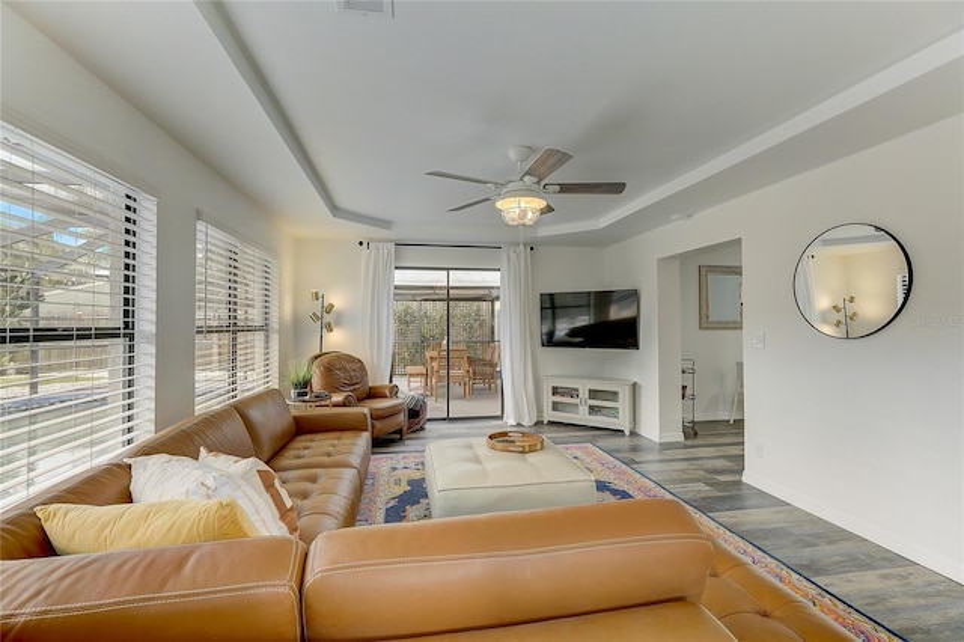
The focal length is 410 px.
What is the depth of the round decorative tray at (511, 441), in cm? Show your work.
Edges: (486, 440), (544, 443)
True size ≈ 40.3 cm
Size in the image = √((544 - 486)² + (443 - 440)²) = 58 px
Distance from the camera = focal length · true size / size in the image = 410 · 40.3 / 58 = 284.9 cm
